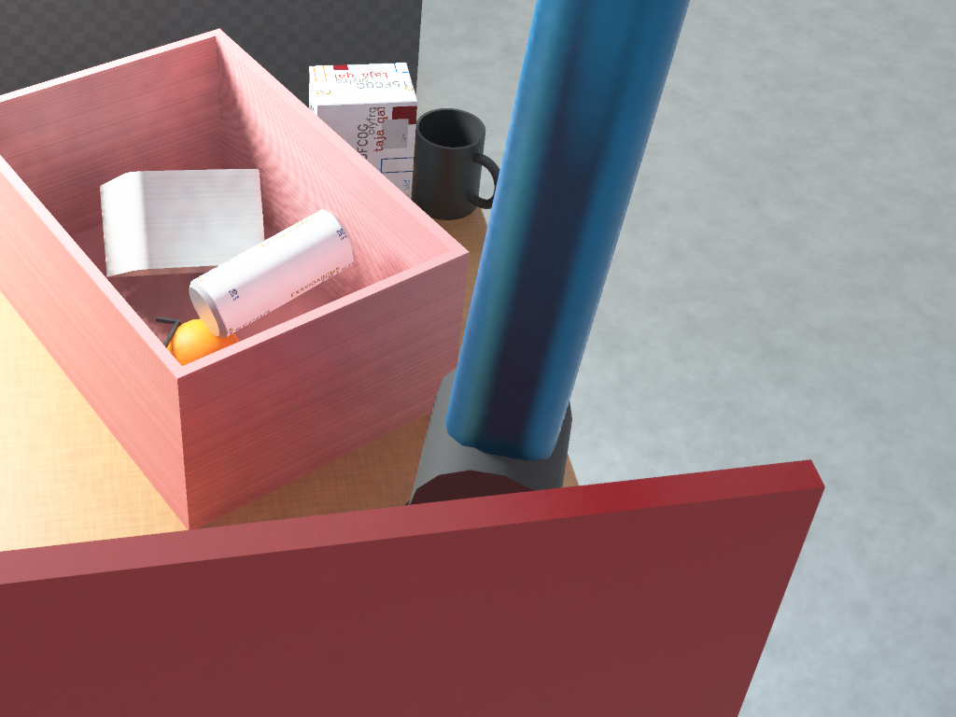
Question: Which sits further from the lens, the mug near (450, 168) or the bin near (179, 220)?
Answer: mug

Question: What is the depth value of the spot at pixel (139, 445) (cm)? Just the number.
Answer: 115.7

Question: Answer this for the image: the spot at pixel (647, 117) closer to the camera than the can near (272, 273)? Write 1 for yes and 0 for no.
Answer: 1

